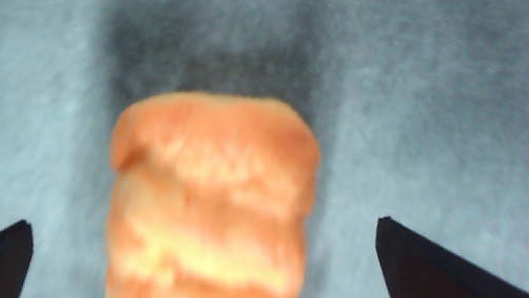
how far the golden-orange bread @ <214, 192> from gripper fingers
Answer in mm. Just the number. 12
